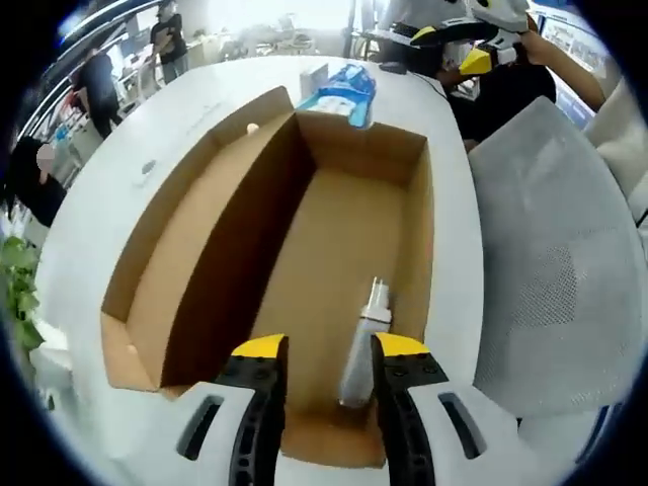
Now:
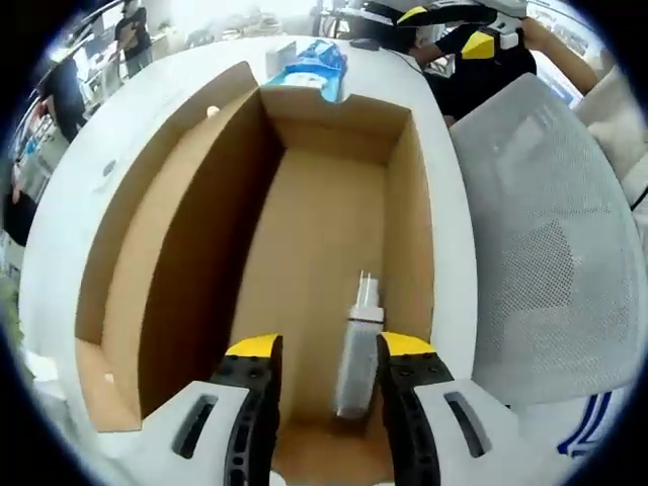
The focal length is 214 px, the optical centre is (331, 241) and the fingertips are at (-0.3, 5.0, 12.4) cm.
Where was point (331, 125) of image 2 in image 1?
[357, 148]
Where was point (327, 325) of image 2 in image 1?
[341, 321]
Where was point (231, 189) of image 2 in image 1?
[267, 200]
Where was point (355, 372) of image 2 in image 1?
[361, 364]
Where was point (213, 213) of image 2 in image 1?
[250, 218]
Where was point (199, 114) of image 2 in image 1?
[240, 130]
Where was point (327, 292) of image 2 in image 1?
[343, 294]
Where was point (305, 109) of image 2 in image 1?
[335, 134]
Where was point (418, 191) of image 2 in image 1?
[427, 209]
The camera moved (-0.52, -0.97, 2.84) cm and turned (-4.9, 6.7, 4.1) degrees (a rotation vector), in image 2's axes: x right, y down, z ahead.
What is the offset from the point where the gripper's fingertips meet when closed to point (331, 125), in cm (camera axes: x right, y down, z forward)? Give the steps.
Match in image 1: (357, 148)
Lens distortion: small
Corrected for the turn = (357, 148) rotated by (4.9, -6.7, -4.1) degrees = (325, 125)
Disparity in x = 325 - 331 = -6 px, too small to triangulate
Depth: about 19.6 cm
Right of the camera: about 0.0 cm
Down from the camera: about -11.9 cm
From the fingertips = (right, down, depth) - fingertips = (0.0, -11.9, 19.6) - (-0.3, 5.0, 12.4) = (0.3, -16.9, 7.2) cm
Would the fingertips close on that exact spot? no
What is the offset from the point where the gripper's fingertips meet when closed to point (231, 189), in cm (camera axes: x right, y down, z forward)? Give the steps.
Match in image 1: (267, 200)
Lens distortion: small
Corrected for the turn = (267, 200) rotated by (4.9, -6.7, -4.1) degrees = (233, 184)
Disparity in y = 184 - 189 = -5 px, too small to triangulate
Depth: about 16.3 cm
Right of the camera: about -8.5 cm
Down from the camera: about -4.3 cm
From the fingertips = (right, down, depth) - fingertips = (-8.5, -4.3, 16.3) - (-0.3, 5.0, 12.4) = (-8.2, -9.3, 3.9) cm
Would the fingertips close on that exact spot? no
